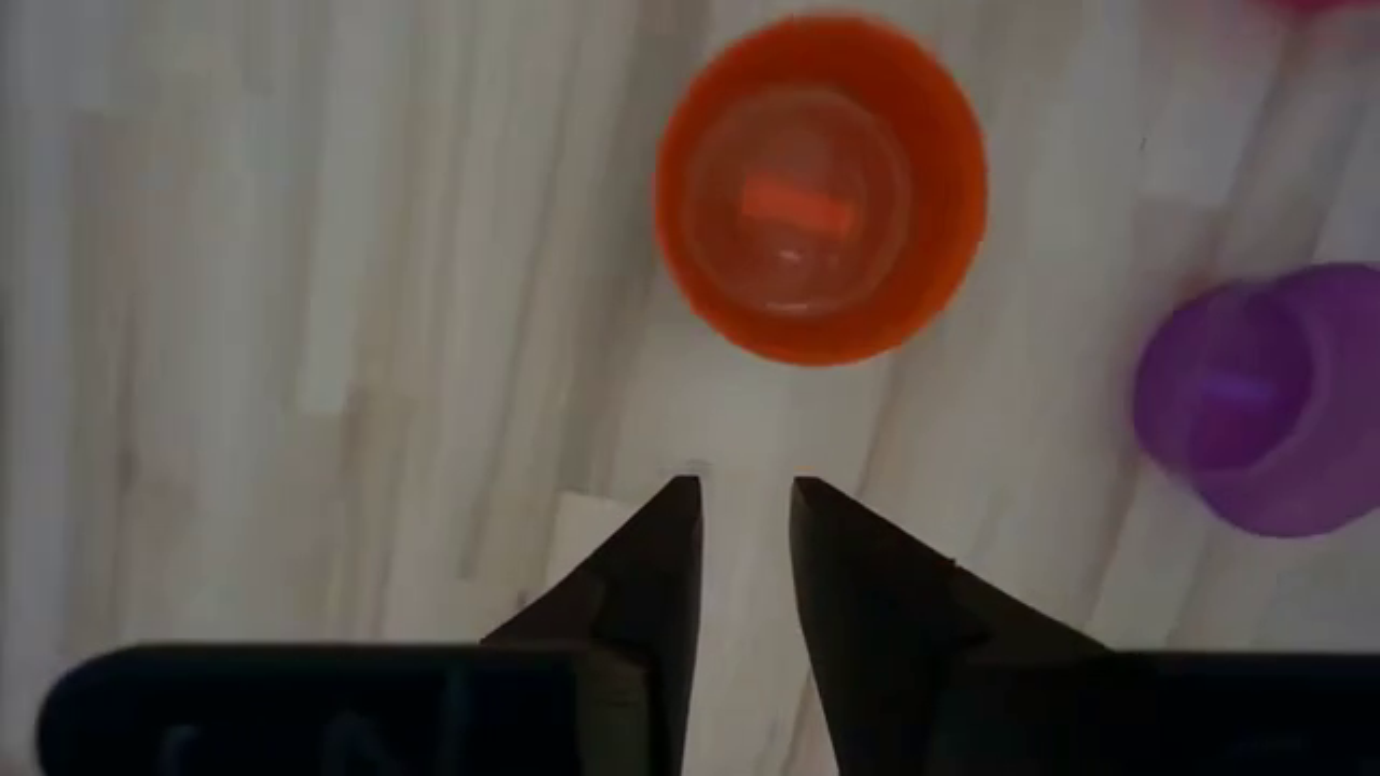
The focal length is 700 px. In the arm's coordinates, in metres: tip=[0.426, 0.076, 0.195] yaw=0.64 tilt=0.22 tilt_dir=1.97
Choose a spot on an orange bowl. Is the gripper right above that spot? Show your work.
Orange bowl: pixel (822, 169)
Spot straight below the gripper: (696, 376)
Error right in the image ≈ 0.049 m
Error up in the image ≈ 0.086 m
Image right, in the arm's axes = (cos(yaw), sin(yaw)) = (cos(0.64), sin(0.64)) = (0.802, 0.597)
Image up, in the arm's axes = (-sin(yaw), cos(yaw)) = (-0.597, 0.802)
Move = error right * image right + error up * image up = 0.049 * (0.802, 0.597) + 0.086 * (-0.597, 0.802) = (-0.012, 0.098) m
Goal = tip + move = (0.426, 0.076) + (-0.012, 0.098) = (0.414, 0.174) m
Distance to move = sqrt((-0.012)^2 + 0.098^2) = 0.099 m
Lined up (within 0.02 m)? 0.099 >= 0.02, so no
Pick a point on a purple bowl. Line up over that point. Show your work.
Purple bowl: pixel (1258, 376)
Spot straight below the gripper: (696, 376)
Error right in the image ≈ 0.267 m
Error up in the image ≈ -0.003 m
Image right, in the arm's axes = (cos(yaw), sin(yaw)) = (cos(0.64), sin(0.64)) = (0.802, 0.597)
Image up, in the arm's axes = (-sin(yaw), cos(yaw)) = (-0.597, 0.802)
Move = error right * image right + error up * image up = 0.267 * (0.802, 0.597) + (-0.003) * (-0.597, 0.802) = (0.216, 0.157) m
Goal = tip + move = (0.426, 0.076) + (0.216, 0.157) = (0.642, 0.233) m
Distance to move = sqrt(0.216^2 + 0.157^2) = 0.267 m
Lined up already (within 0.02 m)? 0.267 >= 0.02, so no
